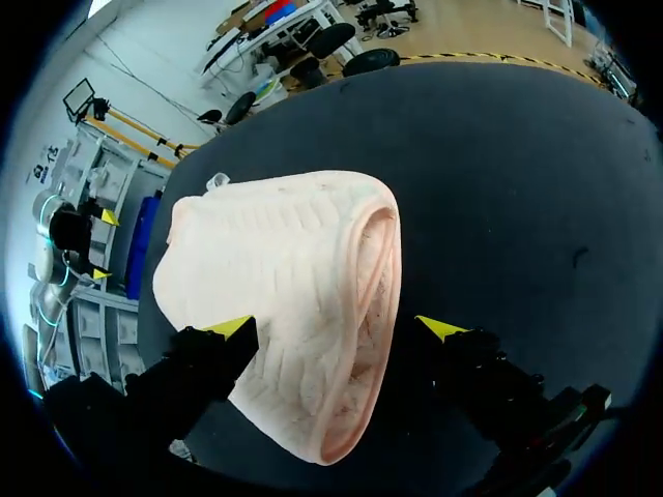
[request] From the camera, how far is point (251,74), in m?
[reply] That's 1.770 m.
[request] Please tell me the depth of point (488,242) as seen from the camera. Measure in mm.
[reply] About 107 mm.
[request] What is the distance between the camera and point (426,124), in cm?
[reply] I'd estimate 14.8 cm.
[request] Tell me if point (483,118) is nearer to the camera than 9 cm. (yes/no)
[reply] No
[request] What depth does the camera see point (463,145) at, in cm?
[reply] I'd estimate 12.9 cm.
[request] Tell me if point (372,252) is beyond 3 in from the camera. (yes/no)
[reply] Yes
